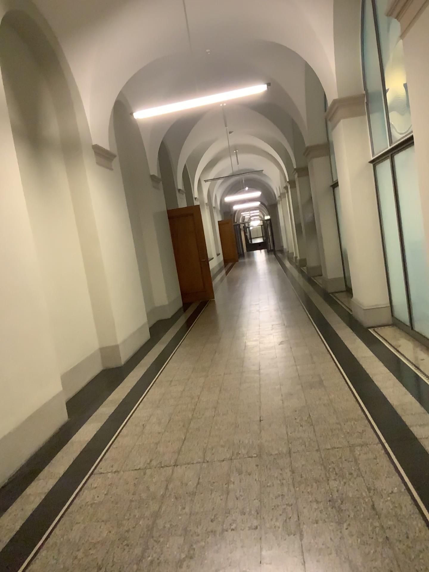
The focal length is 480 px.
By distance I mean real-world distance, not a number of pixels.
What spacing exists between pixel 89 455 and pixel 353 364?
270cm

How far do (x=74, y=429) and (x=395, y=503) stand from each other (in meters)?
2.82

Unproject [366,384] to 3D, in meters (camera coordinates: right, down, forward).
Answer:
(1.36, 0.90, 4.27)

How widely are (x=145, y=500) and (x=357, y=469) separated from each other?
51.4 inches

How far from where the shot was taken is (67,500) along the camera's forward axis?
120 inches

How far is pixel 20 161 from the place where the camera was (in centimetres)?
434

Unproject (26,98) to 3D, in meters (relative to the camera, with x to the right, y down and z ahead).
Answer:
(-1.86, -1.84, 4.70)

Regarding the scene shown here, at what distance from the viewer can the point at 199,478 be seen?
306 cm

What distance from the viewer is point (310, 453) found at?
317 cm

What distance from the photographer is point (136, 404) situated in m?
4.63

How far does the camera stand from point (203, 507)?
107 inches

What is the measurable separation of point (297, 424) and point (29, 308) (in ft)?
8.15

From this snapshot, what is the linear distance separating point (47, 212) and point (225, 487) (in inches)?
130

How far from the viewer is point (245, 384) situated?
4.74 meters

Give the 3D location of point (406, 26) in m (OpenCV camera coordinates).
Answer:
(1.39, -1.87, 3.46)

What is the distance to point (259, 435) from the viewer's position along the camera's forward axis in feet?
11.7

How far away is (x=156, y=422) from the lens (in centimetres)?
412
